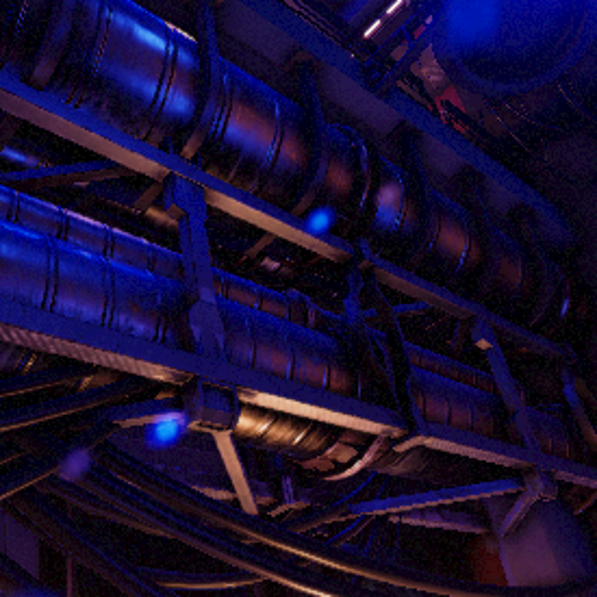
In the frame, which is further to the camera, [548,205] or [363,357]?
[548,205]

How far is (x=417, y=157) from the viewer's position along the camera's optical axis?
932 cm

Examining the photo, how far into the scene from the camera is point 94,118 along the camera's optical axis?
594 centimetres

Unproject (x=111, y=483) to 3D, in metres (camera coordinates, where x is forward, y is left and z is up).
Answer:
(4.79, 1.33, -1.30)

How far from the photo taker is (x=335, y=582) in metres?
5.83

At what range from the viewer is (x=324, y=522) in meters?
7.86

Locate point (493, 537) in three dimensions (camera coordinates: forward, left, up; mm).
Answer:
(10689, -2923, -3629)

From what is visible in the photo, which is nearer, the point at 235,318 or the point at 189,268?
the point at 189,268

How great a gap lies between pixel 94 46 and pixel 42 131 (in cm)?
91

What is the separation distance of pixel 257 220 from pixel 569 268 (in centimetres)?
767

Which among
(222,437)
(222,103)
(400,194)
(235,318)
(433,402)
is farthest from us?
(400,194)

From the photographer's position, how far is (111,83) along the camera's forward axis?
618cm

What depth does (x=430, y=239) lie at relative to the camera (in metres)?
8.82

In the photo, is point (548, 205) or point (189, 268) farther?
point (548, 205)

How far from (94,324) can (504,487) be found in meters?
5.69

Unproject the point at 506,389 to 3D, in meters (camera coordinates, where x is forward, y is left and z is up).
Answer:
(9.04, -2.63, -1.17)

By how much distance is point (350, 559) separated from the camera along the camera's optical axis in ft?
21.2

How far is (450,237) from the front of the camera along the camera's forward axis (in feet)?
31.1

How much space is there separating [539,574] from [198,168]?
7.35m

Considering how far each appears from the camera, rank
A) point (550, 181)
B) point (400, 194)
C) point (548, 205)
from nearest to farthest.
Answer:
1. point (400, 194)
2. point (548, 205)
3. point (550, 181)

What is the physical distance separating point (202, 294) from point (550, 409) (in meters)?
7.22

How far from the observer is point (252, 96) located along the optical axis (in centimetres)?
728

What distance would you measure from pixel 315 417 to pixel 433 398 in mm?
2361
